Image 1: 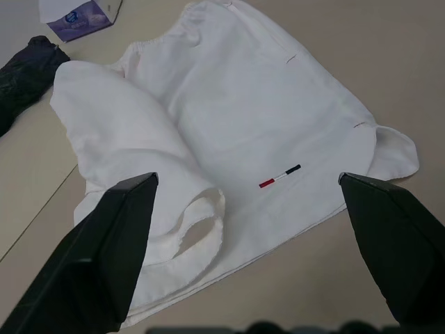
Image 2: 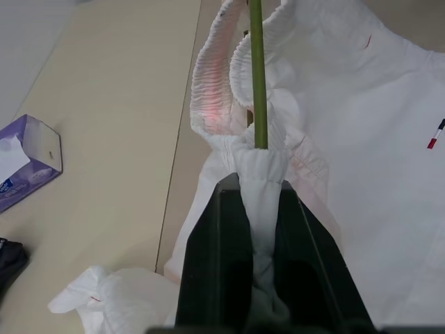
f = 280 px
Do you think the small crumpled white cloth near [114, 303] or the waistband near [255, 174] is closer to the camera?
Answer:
Between the small crumpled white cloth near [114, 303] and the waistband near [255, 174], the one that comes first in depth is the waistband.
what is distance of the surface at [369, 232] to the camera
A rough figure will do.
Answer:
From where the picture was taken, the surface at [369, 232] is about 8 in away.
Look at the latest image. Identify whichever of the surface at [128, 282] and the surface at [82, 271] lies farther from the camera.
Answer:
Of the pair the surface at [128, 282] and the surface at [82, 271], the one farther out is the surface at [82, 271].
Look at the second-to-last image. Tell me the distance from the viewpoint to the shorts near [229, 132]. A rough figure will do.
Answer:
Judging by eye, the shorts near [229, 132] are 10 in from the camera.
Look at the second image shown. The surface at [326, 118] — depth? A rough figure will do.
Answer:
The surface at [326, 118] appears at a camera distance of 10 in.
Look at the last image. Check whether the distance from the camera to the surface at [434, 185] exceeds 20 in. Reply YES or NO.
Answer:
NO
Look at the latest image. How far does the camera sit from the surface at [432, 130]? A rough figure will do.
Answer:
The distance from the camera to the surface at [432, 130] comes out to 9 in.
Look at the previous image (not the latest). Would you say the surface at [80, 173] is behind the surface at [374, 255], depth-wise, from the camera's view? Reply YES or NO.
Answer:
YES
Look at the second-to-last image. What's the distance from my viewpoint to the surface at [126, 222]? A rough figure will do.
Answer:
The range from the camera to the surface at [126, 222] is 3 in.
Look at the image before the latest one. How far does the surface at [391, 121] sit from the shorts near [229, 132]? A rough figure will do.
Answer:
Taking depth into account, the shorts near [229, 132] and the surface at [391, 121] are 5 in apart.
